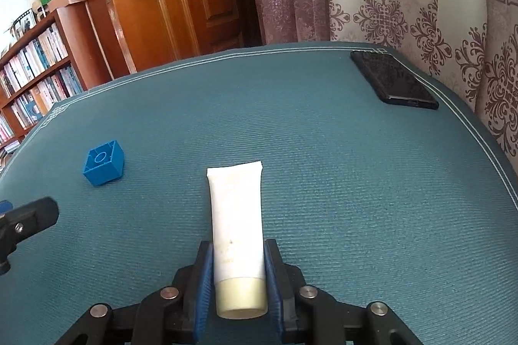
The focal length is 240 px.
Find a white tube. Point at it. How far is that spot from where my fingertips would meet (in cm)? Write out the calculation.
Where the fingertips would meet: at (237, 251), depth ≈ 12.9 cm
White tube: at (234, 186), depth ≈ 14.3 cm
Ahead = object depth - fingertip depth = 14.3 - 12.9 = 1.4 cm
Right of the fingertips ≈ -0.2 cm
Down from the fingertips ≈ -3.7 cm
Straight-line distance = √(ahead² + right² + down²) = √(1.4² + (-0.2)² + (-3.7)²) = 4.0 cm
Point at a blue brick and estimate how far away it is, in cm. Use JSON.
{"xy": [104, 165], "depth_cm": 17.3}
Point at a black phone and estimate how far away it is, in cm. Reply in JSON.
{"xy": [394, 82], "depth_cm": 21.2}
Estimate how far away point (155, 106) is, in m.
0.28
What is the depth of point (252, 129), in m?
0.20
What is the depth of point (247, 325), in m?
0.10
